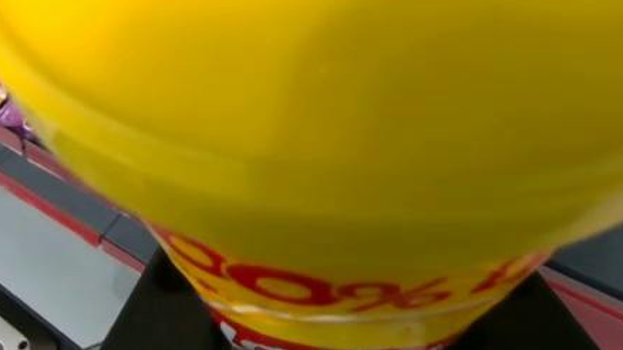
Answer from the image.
The z-distance from the camera to the spot at 26,349 is 0.40 m.
From the spot at 60,251 to the spot at 81,232 it is 0.10 m.
Of the spot at 565,288 and the spot at 81,232, the shallower in depth is the spot at 565,288.
Along the camera's viewing axis, the spot at 60,251 is 1.26 m out.
